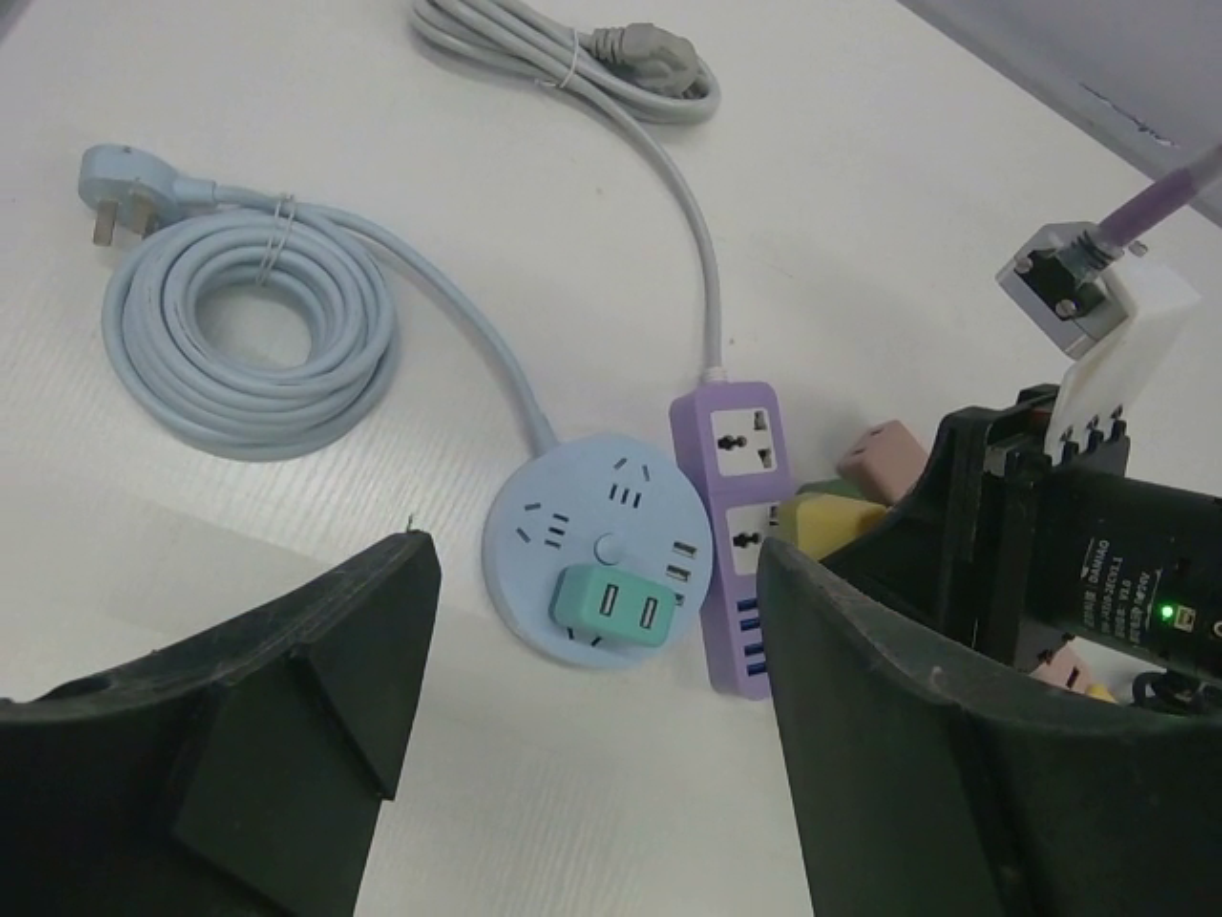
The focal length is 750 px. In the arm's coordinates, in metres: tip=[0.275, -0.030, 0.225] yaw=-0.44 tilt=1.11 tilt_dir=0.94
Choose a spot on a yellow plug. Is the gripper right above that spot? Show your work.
Yellow plug: pixel (821, 524)
Where the gripper would land: (451, 579)
Gap right in the image ≈ 0.152 m
Gap up in the image ≈ 0.024 m
Image right, in the arm's axes = (cos(yaw), sin(yaw)) = (cos(-0.44), sin(-0.44)) = (0.905, -0.426)
Image up, in the arm's axes = (-sin(yaw), cos(yaw)) = (0.426, 0.905)
Move = gap right × image right + gap up × image up = 0.152 × (0.905, -0.426) + 0.024 × (0.426, 0.905) = (0.148, -0.043) m
Target = tip + move = (0.275, -0.030) + (0.148, -0.043) = (0.423, -0.073) m
Length of the move = √(0.148² + (-0.043)²) = 0.154 m
Lined up (within 0.02 m)? 0.154 ≥ 0.02, so no
